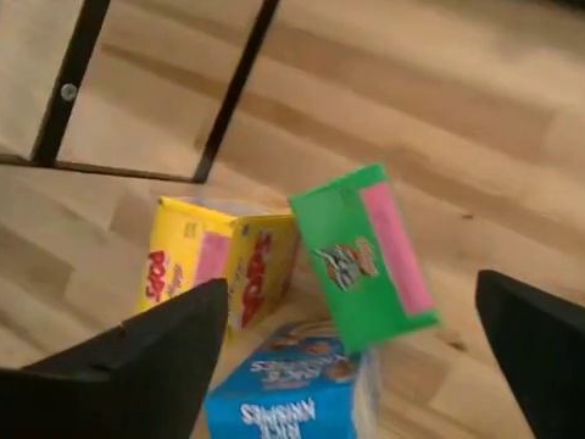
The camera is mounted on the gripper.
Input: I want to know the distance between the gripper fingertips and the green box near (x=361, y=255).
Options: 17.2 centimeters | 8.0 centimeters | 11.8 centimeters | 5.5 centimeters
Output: 5.5 centimeters
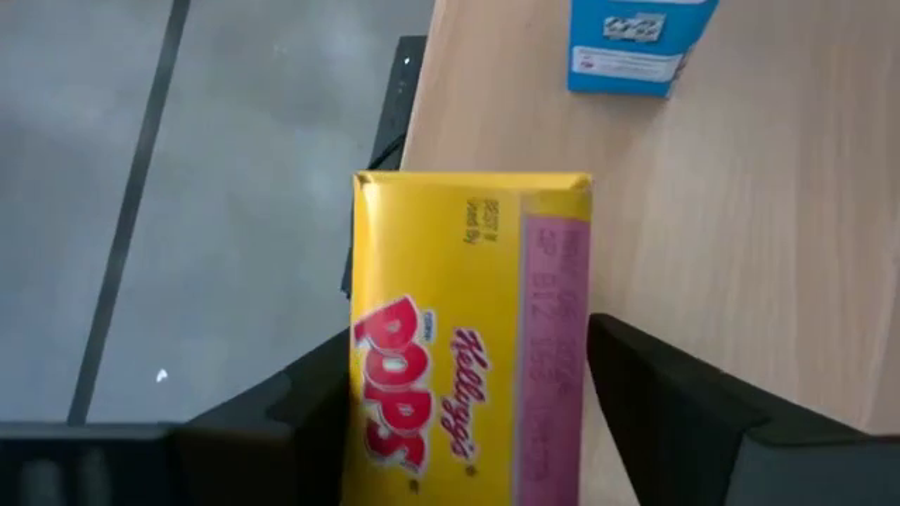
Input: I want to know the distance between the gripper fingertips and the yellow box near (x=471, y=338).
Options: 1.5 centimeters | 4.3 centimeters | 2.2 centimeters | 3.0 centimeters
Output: 4.3 centimeters
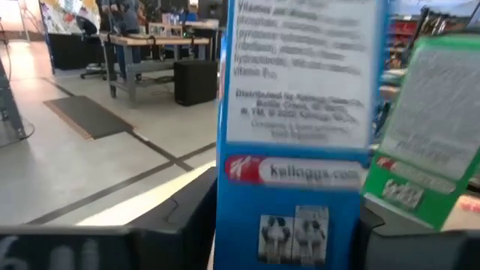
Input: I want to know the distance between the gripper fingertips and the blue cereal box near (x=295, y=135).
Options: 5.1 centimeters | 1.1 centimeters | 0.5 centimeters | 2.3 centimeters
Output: 5.1 centimeters
